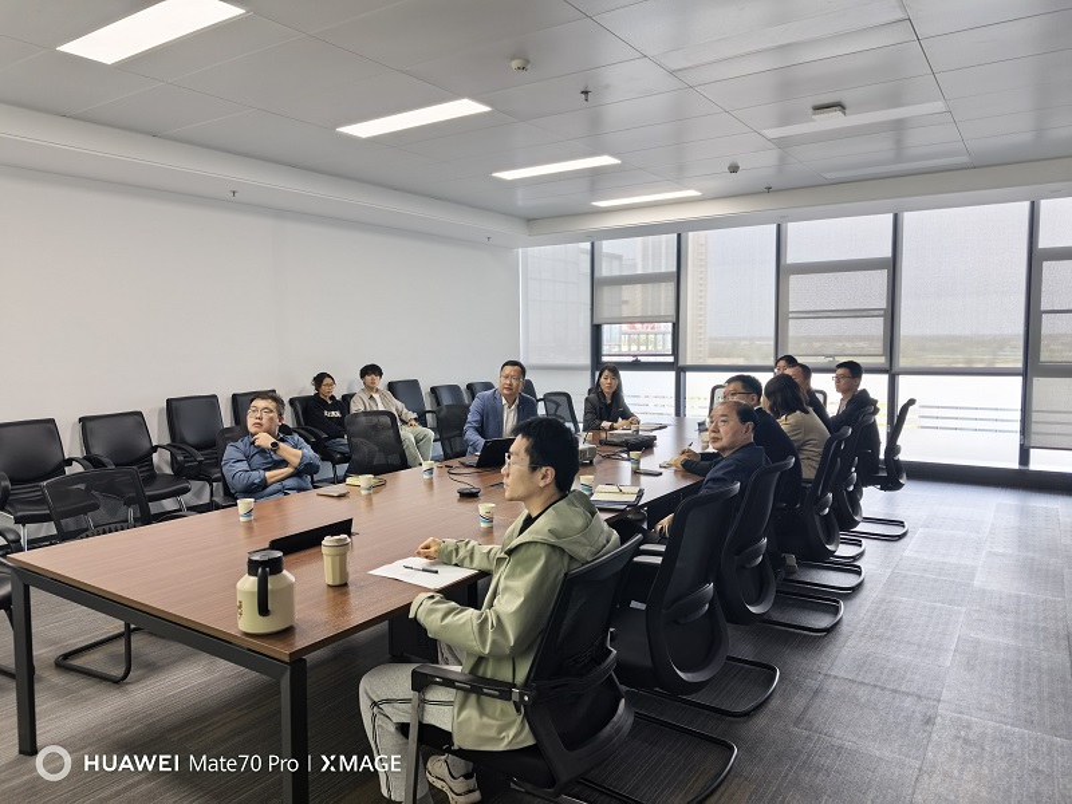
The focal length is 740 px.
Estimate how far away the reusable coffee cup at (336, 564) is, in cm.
236.9
